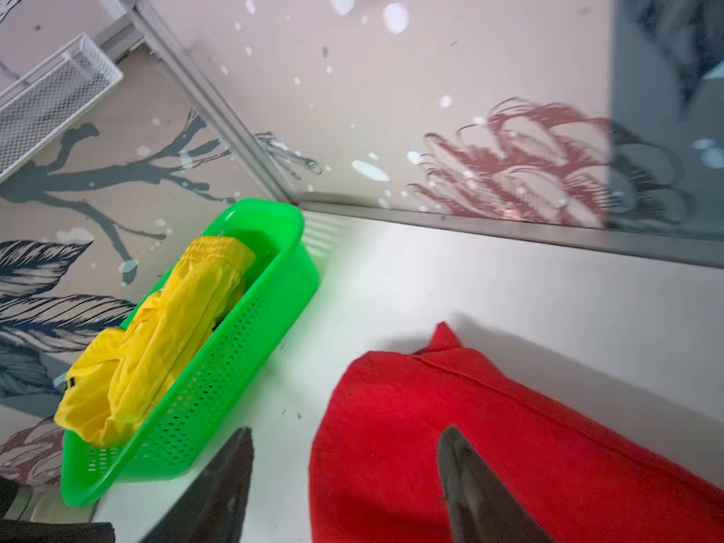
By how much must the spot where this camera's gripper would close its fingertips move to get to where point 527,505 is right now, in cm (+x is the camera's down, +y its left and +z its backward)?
(7.5, -9.9, -8.4)

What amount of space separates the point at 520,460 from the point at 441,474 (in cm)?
12.8

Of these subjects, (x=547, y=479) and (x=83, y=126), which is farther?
(x=83, y=126)

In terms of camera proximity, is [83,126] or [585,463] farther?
[83,126]

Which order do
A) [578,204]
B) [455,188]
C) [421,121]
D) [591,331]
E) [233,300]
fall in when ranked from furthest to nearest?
[233,300], [455,188], [421,121], [578,204], [591,331]

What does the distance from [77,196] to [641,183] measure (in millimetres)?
697

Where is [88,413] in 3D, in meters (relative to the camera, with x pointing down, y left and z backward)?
(0.169, 0.349, -0.371)

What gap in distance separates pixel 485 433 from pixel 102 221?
0.598 metres

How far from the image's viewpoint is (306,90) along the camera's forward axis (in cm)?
40.1

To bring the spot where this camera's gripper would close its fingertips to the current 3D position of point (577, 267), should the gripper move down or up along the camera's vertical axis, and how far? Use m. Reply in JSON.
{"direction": "up", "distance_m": 0.052}

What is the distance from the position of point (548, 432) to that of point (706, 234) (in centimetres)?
21.4

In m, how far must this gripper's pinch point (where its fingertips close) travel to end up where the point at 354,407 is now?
0.172

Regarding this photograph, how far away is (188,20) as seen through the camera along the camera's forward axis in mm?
420

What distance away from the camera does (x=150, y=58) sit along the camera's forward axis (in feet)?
1.543

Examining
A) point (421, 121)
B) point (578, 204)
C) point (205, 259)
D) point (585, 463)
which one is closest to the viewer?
point (585, 463)

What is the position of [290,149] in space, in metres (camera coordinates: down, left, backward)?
(-0.205, 0.129, -0.537)

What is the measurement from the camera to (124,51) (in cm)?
43.0

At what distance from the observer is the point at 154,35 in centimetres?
44.8

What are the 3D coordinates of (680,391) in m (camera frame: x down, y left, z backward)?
(0.069, -0.196, -0.199)

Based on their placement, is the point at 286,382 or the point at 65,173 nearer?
the point at 286,382

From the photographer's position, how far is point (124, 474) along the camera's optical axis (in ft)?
0.973

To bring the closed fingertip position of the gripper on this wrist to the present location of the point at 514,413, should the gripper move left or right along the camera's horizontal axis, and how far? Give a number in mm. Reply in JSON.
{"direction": "right", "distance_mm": 102}

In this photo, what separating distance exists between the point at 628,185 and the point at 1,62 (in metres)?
0.730

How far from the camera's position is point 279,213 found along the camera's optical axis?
421mm

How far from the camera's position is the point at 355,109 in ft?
1.249

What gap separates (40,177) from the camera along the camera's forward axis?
0.416 metres

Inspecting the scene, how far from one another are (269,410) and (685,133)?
1.412 ft
